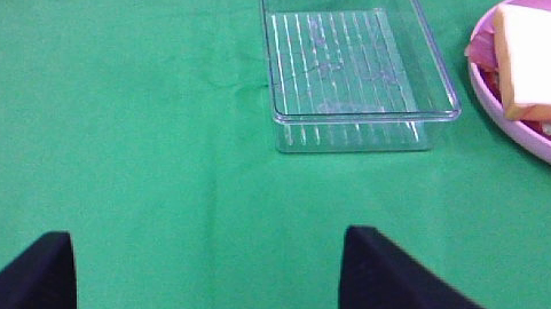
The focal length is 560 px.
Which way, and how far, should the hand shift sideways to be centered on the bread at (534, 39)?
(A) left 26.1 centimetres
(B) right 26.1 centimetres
B
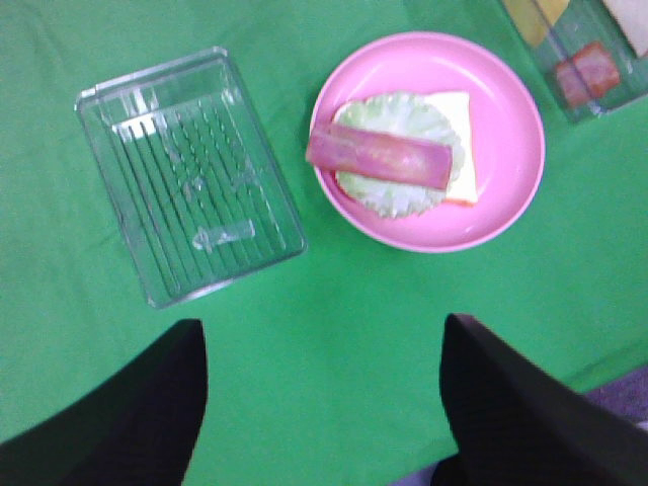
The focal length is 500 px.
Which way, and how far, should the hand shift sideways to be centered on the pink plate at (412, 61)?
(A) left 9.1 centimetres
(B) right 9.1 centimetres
B
